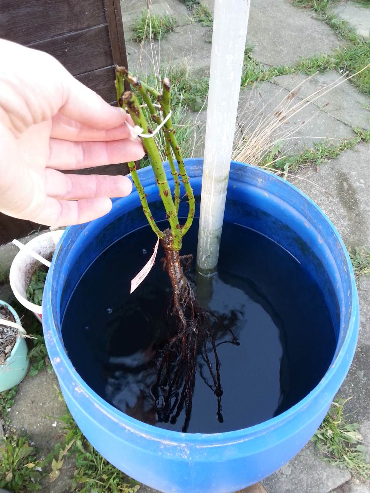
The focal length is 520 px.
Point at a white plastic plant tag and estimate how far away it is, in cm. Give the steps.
Position in the image: (144, 270)
Opposite edges: (130, 294), (158, 238)
Apparent size = sqrt((158 - 130)^2 + (294 - 238)^2) = 63 px
Real size: about 10.3 cm
Distance from the camera = focal length * real size / apparent size = 520 * 10.3 / 63 = 85.0 cm
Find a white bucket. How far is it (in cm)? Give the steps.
Position in the image: (29, 266)
Opposite edges: (19, 300), (44, 232)
Apparent size = sqrt((44 - 19)^2 + (300 - 232)^2) = 72 px
Real size: about 15.8 cm
Distance from the camera = focal length * real size / apparent size = 520 * 15.8 / 72 = 114.1 cm
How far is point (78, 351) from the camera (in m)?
0.954
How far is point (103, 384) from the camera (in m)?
0.938
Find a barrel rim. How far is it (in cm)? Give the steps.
Position in the image: (220, 436)
Opposite edges: (57, 374), (358, 315)
Apparent size = sqrt((358 - 57)^2 + (374 - 315)^2) = 307 px
Real size: about 41.6 cm
Distance from the camera = focal length * real size / apparent size = 520 * 41.6 / 307 = 70.5 cm
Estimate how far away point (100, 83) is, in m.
1.140
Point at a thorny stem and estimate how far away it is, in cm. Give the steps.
Position in the image: (156, 166)
Opposite edges: (129, 91), (179, 249)
Apparent size = sqrt((179 - 129)^2 + (249 - 91)^2) = 166 px
Real size: about 23.1 cm
Distance from the camera = focal length * real size / apparent size = 520 * 23.1 / 166 = 72.4 cm
